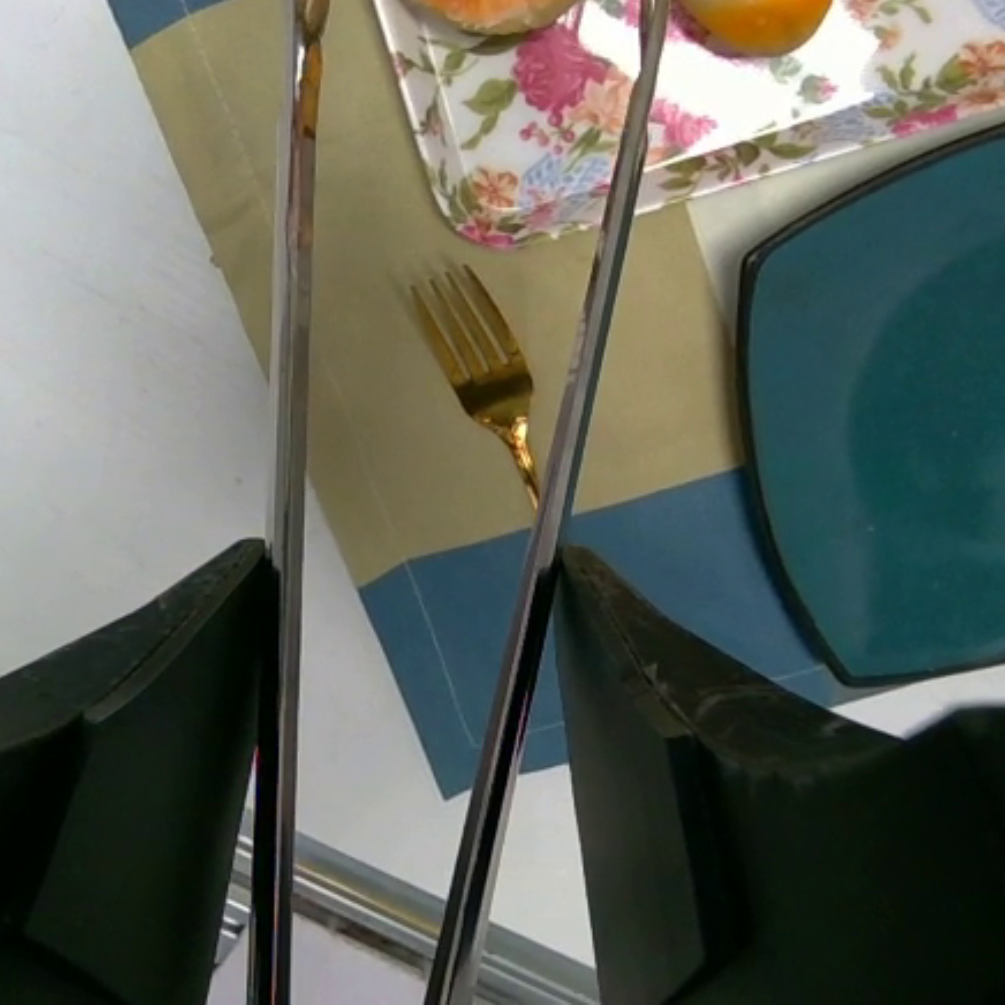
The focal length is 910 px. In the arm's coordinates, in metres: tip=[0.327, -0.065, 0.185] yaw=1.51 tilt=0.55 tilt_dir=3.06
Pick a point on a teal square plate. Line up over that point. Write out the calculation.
Teal square plate: pixel (971, 406)
Spot straight below the gripper: (428, 348)
Gap right in the picture ≈ 0.180 m
Gap up in the picture ≈ -0.015 m
Picture right, in the arm's axes = (cos(yaw), sin(yaw)) = (cos(1.51), sin(1.51)) = (0.061, 0.998)
Picture up, in the arm's axes = (-sin(yaw), cos(yaw)) = (-0.998, 0.061)
Move = gap right * picture right + gap up * picture up = 0.180 * (0.061, 0.998) + (-0.015) * (-0.998, 0.061) = (0.026, 0.179) m
New position = tip + move = (0.327, -0.065) + (0.026, 0.179) = (0.353, 0.114) m
Length of the move = sqrt(0.026^2 + 0.179^2) = 0.181 m
Already lined up (within 0.02 m)? 0.181 >= 0.02, so no
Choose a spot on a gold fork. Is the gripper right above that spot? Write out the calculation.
Gold fork: pixel (487, 372)
Spot straight below the gripper: (428, 348)
Gap right in the picture ≈ 0.021 m
Gap up in the picture ≈ -0.008 m
Picture right, in the arm's axes = (cos(yaw), sin(yaw)) = (cos(1.51), sin(1.51)) = (0.061, 0.998)
Picture up, in the arm's axes = (-sin(yaw), cos(yaw)) = (-0.998, 0.061)
Move = gap right * picture right + gap up * picture up = 0.021 * (0.061, 0.998) + (-0.008) * (-0.998, 0.061) = (0.009, 0.020) m
New position = tip + move = (0.327, -0.065) + (0.009, 0.020) = (0.336, -0.045) m
Length of the move = sqrt(0.009^2 + 0.020^2) = 0.022 m
Lined up (within 0.02 m)? 0.022 >= 0.02, so no
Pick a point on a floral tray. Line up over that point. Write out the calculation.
Floral tray: pixel (556, 107)
Spot straight below the gripper: (428, 348)
Gap right in the picture ≈ 0.040 m
Gap up in the picture ≈ 0.078 m
Picture right, in the arm's axes = (cos(yaw), sin(yaw)) = (cos(1.51), sin(1.51)) = (0.061, 0.998)
Picture up, in the arm's axes = (-sin(yaw), cos(yaw)) = (-0.998, 0.061)
Move = gap right * picture right + gap up * picture up = 0.040 * (0.061, 0.998) + 0.078 * (-0.998, 0.061) = (-0.075, 0.045) m
New position = tip + move = (0.327, -0.065) + (-0.075, 0.045) = (0.252, -0.020) m
Length of the move = sqrt((-0.075)^2 + 0.045^2) = 0.087 m
Already lined up (within 0.02 m)? 0.087 >= 0.02, so no
